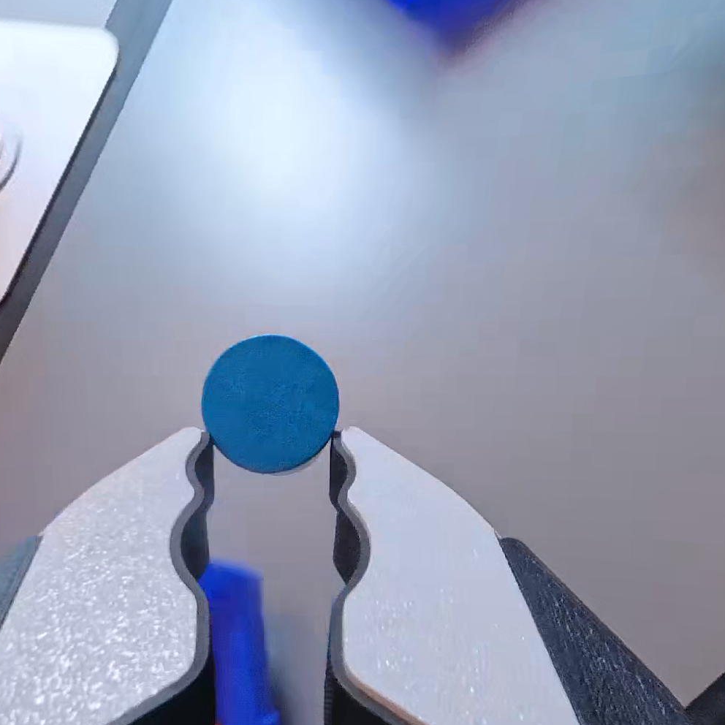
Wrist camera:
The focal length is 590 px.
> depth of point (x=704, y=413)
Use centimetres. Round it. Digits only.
29
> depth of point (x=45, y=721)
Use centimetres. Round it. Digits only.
5
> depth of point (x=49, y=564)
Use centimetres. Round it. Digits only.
8
